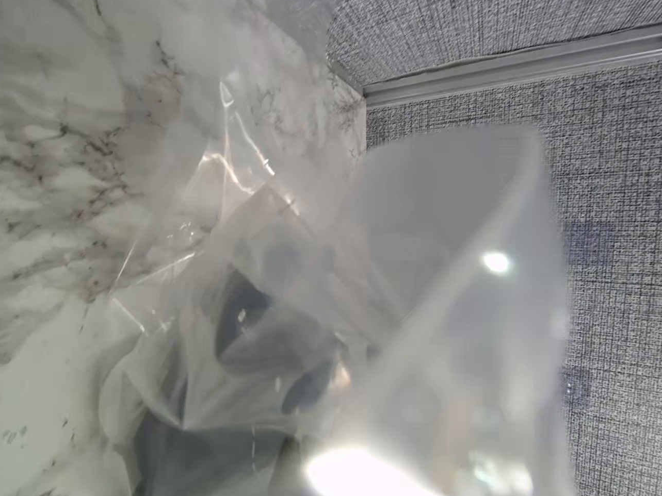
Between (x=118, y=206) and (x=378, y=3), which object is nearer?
(x=118, y=206)

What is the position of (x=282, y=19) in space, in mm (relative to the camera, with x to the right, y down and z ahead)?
(-52, -220, 358)

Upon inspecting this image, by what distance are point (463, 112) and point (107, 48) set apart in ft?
1.95

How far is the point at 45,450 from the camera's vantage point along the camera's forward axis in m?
0.16

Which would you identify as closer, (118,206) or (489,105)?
(118,206)

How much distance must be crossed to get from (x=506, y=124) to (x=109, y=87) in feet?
2.03

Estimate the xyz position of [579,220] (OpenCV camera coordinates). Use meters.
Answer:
(0.394, -0.040, 0.608)

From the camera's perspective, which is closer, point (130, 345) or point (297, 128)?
point (130, 345)

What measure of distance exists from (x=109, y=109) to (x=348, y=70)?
0.43 meters

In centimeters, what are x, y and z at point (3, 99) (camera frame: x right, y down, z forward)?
(-14.7, -6.2, 14.1)

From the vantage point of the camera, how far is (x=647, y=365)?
1.938 ft

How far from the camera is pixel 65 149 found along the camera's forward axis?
166 mm

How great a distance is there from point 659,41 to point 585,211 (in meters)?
0.23

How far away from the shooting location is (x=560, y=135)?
60.5cm

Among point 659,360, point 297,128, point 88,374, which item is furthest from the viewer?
point 659,360

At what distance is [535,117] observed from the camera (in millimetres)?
614

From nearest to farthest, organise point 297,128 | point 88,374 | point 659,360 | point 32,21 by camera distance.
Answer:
point 32,21 < point 88,374 < point 297,128 < point 659,360

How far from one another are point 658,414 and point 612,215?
11.85 inches

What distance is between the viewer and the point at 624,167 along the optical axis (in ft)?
1.90

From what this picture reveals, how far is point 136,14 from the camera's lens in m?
0.20

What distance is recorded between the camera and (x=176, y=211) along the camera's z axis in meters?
0.24

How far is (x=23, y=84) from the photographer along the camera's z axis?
5.83 inches

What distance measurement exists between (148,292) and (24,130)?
0.349 ft
